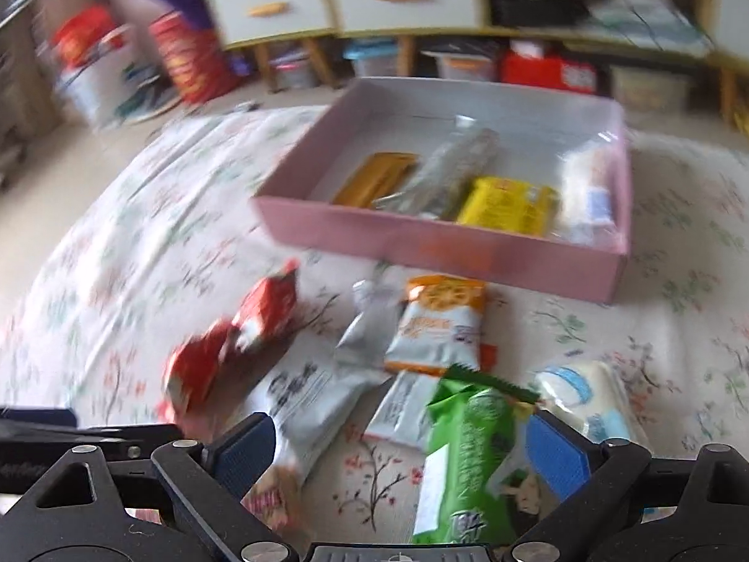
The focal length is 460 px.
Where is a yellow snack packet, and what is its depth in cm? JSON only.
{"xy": [440, 324], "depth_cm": 24.7}
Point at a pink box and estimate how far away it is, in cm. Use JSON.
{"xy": [409, 115], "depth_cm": 40.9}
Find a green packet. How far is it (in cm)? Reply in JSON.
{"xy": [474, 465], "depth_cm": 16.6}
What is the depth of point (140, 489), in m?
0.073
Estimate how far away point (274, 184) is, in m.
0.316
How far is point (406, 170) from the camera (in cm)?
35.7
